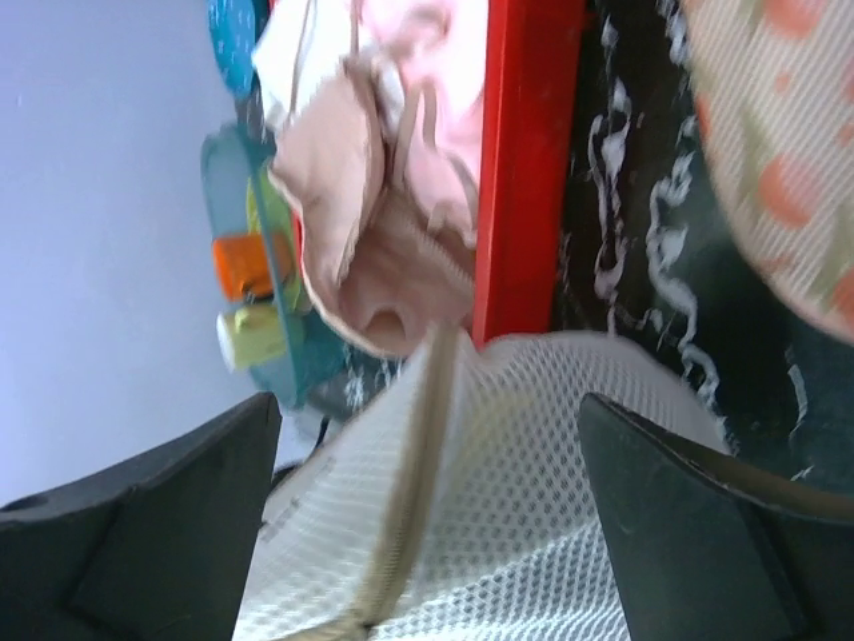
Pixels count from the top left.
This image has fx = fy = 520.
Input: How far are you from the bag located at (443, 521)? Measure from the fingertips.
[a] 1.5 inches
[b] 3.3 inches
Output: [a] 1.5 inches
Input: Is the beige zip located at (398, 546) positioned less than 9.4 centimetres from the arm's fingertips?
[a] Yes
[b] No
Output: [a] Yes
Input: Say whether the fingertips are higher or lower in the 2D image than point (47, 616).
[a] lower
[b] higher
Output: [b] higher
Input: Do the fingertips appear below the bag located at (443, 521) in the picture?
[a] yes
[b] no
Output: [b] no
